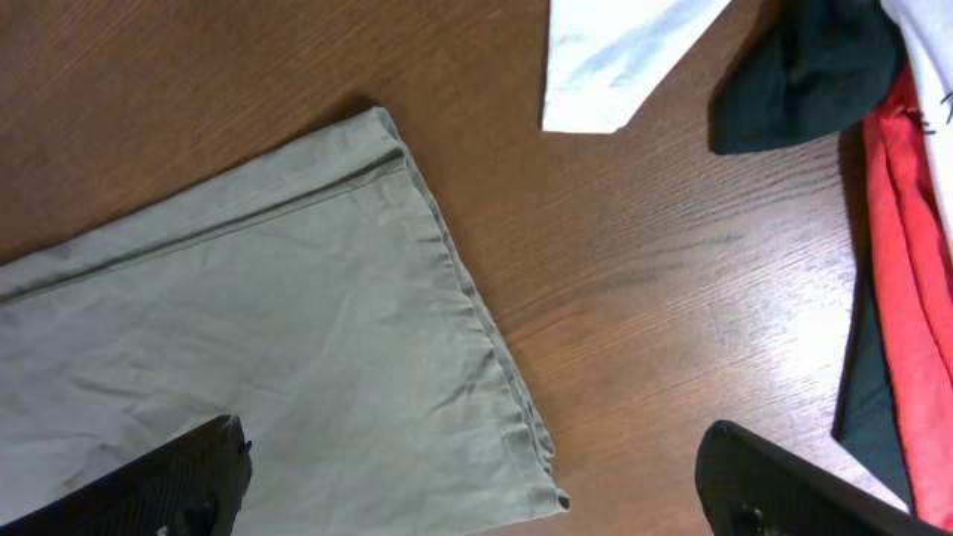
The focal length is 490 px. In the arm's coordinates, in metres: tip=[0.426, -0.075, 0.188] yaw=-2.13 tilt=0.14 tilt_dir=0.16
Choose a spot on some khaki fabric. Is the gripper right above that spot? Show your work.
Khaki fabric: pixel (270, 302)
Spot straight below the gripper: (506, 219)
Gap right in the image: about -0.154 m
Gap up in the image: about -0.062 m
Image right, in the arm's axes = (cos(yaw), sin(yaw)) = (cos(-2.13), sin(-2.13)) = (-0.531, -0.848)
Image up, in the arm's axes = (-sin(yaw), cos(yaw)) = (0.848, -0.531)
Move = gap right * image right + gap up * image up = -0.154 * (-0.531, -0.848) + (-0.062) * (0.848, -0.531) = (0.029, 0.164) m
New position = tip + move = (0.426, -0.075) + (0.029, 0.164) = (0.455, 0.089) m
Length of the move = sqrt(0.029^2 + 0.164^2) = 0.167 m
Lined up (within 0.02 m)? 0.167 >= 0.02, so no
